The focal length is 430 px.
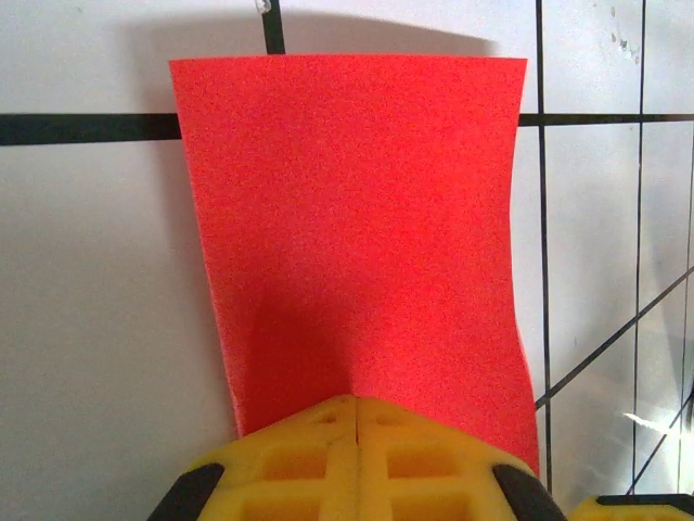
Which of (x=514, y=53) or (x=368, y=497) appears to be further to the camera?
(x=514, y=53)

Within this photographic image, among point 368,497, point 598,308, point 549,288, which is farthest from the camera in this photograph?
point 598,308

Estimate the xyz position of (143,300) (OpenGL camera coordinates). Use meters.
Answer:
(-0.031, -0.006, -0.066)

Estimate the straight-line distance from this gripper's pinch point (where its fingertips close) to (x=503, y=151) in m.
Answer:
0.081

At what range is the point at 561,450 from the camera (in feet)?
0.569

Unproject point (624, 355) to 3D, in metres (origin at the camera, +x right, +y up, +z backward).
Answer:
(0.140, -0.046, -0.213)

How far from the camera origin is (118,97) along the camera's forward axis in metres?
0.062

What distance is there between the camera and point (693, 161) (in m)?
0.270

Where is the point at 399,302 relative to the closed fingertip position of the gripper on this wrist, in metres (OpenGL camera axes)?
(0.011, 0.025, -0.005)

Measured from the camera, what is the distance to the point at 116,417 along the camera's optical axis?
65 mm

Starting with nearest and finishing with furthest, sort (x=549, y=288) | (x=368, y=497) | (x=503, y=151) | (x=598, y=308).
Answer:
(x=368, y=497), (x=503, y=151), (x=549, y=288), (x=598, y=308)

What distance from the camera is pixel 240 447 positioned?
6.9 cm

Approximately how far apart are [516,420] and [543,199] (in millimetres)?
75

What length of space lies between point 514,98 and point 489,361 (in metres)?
0.075

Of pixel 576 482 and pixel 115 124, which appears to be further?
pixel 576 482

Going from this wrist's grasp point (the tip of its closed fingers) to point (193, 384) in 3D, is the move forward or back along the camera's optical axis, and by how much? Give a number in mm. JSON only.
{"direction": "back", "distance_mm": 21}

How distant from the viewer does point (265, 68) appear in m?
0.071

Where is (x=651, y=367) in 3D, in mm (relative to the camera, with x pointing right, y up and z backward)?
(177, -60, -246)

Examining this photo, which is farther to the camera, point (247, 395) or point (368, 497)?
point (247, 395)

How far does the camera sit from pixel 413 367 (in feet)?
0.343

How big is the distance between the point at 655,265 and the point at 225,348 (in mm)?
253

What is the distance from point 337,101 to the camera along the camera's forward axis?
3.17 inches

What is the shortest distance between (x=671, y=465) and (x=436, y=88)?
34.1cm

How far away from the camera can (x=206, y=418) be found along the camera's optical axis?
0.075 m

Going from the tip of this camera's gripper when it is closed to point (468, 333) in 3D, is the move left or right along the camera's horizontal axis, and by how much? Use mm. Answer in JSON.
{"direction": "right", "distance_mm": 33}
